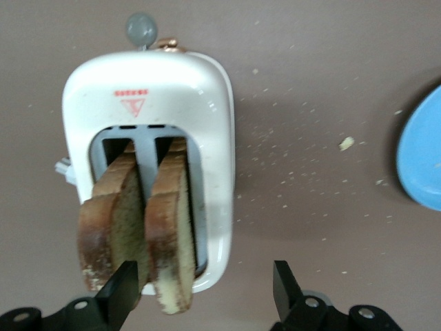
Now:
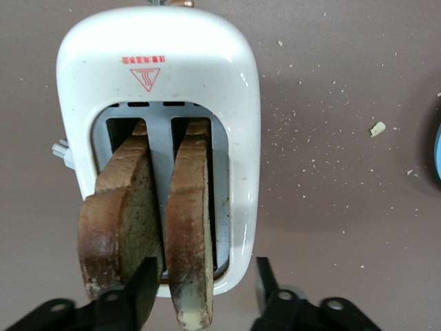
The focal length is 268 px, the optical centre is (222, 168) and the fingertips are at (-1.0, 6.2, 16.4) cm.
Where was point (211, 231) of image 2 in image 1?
[192, 233]
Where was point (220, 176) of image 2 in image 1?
[196, 185]
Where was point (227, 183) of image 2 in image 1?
[202, 190]
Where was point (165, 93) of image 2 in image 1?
[149, 118]
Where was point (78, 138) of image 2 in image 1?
[78, 156]
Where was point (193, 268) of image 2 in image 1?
[167, 255]
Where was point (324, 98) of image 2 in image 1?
[297, 117]
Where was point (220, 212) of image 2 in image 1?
[198, 216]
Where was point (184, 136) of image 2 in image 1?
[167, 152]
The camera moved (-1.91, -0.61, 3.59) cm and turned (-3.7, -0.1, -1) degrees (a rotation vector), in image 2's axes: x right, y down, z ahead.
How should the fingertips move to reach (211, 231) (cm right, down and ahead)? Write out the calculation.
In image 1: (192, 233)
Lens distortion: small
Corrected for the turn = (192, 233) rotated by (3.7, 0.1, 1) degrees = (192, 214)
Shift in x = 192 - 211 = -19 px
Pixels from centre = 192 - 222 = -30 px
Depth = (focal length × move right - pixels from centre × move ahead) / shift = (268 × (-1.91) - (-30) × 3.59) / (-19) = (-511.88 - (-107.7)) / (-19) = -404.18 / (-19) = 21.3 cm
Right of the camera = (x - centre x) × depth / focal length = (211 - 222) × 21.3 / 268 = -0.9 cm
Down from the camera = (y - centre y) × depth / focal length = (231 - 168) × 21.3 / 268 = 5.0 cm
Offset = (right, down, depth) - fingertips = (-0.9, 5.0, 21.3) - (-1.0, 6.2, 16.4) = (0.1, -1.2, 4.9) cm
Between the fingers? no
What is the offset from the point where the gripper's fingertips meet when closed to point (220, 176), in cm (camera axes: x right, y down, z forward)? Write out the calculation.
In image 1: (196, 185)
Lens distortion: small
Corrected for the turn = (196, 185) rotated by (3.7, 0.1, 1) degrees = (196, 167)
Shift in x = 196 - 220 = -24 px
Pixels from centre = 196 - 222 = -26 px
Depth = (focal length × move right - pixels from centre × move ahead) / shift = (268 × (-1.91) - (-26) × 3.59) / (-24) = (-511.88 - (-93.34)) / (-24) = -418.54 / (-24) = 17.4 cm
Right of the camera = (x - centre x) × depth / focal length = (220 - 222) × 17.4 / 268 = -0.1 cm
Down from the camera = (y - centre y) × depth / focal length = (176 - 168) × 17.4 / 268 = 0.5 cm
Offset = (right, down, depth) - fingertips = (-0.1, 0.5, 17.4) - (-1.0, 6.2, 16.4) = (0.9, -5.7, 1.0) cm
Between the fingers? no
